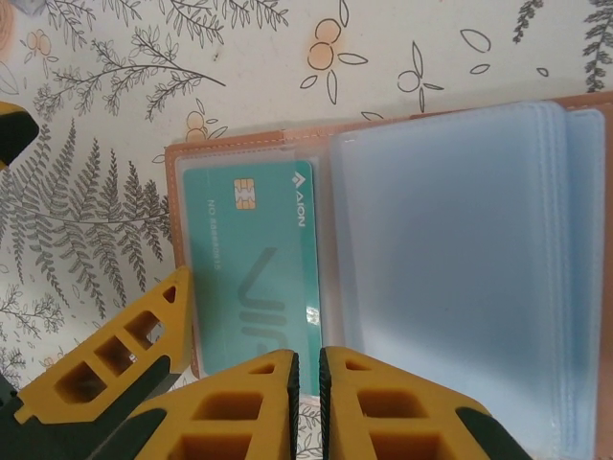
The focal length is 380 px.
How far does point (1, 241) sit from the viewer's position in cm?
23.1

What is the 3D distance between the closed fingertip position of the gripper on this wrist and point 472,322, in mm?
53

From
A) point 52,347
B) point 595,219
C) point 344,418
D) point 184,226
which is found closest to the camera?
point 344,418

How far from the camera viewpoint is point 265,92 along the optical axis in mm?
138

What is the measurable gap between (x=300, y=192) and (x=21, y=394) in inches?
3.85

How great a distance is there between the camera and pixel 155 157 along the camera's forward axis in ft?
0.546

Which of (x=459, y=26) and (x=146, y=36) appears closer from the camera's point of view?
(x=459, y=26)

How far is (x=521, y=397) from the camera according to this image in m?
0.111

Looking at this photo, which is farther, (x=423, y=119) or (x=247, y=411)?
(x=423, y=119)

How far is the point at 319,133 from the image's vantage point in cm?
13.2

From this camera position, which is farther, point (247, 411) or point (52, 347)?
point (52, 347)

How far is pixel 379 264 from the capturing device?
0.124 m

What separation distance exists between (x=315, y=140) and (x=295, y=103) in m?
0.016

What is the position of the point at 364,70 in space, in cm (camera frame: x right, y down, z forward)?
(1.8, -5.1, 12.2)

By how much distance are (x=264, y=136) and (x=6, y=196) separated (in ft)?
0.599

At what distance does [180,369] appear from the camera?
12.5cm

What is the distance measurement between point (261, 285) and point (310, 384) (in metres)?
0.042

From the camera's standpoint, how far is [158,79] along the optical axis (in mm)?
159

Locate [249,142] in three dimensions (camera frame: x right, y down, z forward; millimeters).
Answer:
(-22, -33, 143)

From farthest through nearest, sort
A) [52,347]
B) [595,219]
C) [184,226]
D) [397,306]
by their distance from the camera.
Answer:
1. [52,347]
2. [184,226]
3. [397,306]
4. [595,219]

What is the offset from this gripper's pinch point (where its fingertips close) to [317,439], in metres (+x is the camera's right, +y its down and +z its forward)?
(0.003, 0.051, 0.059)

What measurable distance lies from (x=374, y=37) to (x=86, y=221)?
0.165m

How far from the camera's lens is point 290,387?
0.073 m

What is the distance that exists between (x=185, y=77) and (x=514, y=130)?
4.83 inches

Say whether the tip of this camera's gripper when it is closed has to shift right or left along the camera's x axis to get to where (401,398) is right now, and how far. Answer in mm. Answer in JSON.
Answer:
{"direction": "right", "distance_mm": 17}

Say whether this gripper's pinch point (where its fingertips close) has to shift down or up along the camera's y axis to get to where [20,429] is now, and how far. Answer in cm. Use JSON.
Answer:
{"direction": "down", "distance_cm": 1.8}

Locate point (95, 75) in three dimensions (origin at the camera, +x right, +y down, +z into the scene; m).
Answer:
(-0.099, -0.072, 0.175)
